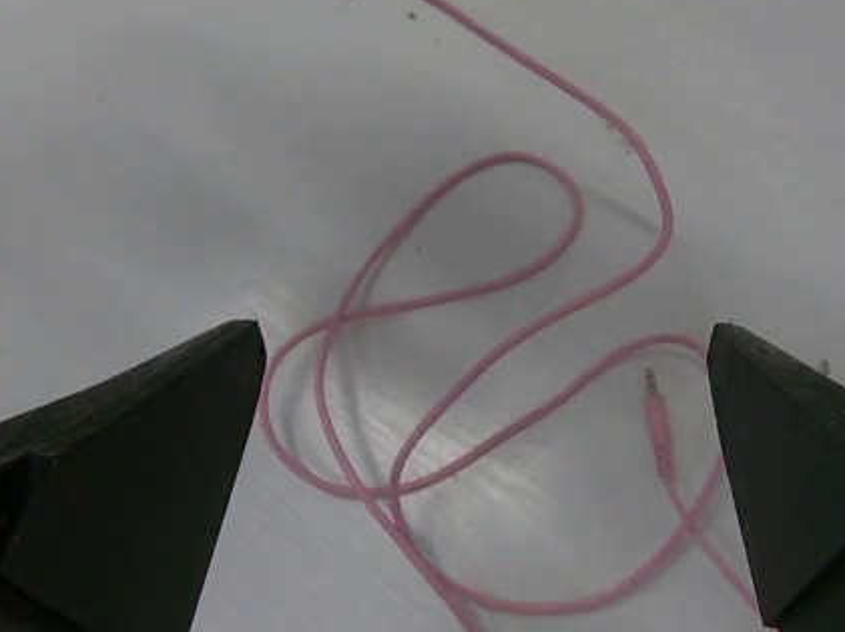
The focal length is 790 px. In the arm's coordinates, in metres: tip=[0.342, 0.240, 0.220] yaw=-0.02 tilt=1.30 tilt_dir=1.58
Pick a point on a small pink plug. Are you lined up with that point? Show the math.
Small pink plug: at (655, 416)
Where the gripper would land if lowered straight down: (553, 483)
Gap right in the image ≈ 0.044 m
Gap up in the image ≈ 0.027 m
Image right, in the arm's axes = (cos(yaw), sin(yaw)) = (cos(-0.02), sin(-0.02)) = (1.000, -0.020)
Image up, in the arm's axes = (-sin(yaw), cos(yaw)) = (0.020, 1.000)
Move = gap right × image right + gap up × image up = 0.044 × (1.000, -0.020) + 0.027 × (0.020, 1.000) = (0.045, 0.026) m
Target = tip + move = (0.342, 0.240) + (0.045, 0.026) = (0.387, 0.266) m
Length of the move = √(0.045² + 0.026²) = 0.052 m
Lined up (within 0.02 m)? 0.052 ≥ 0.02, so no
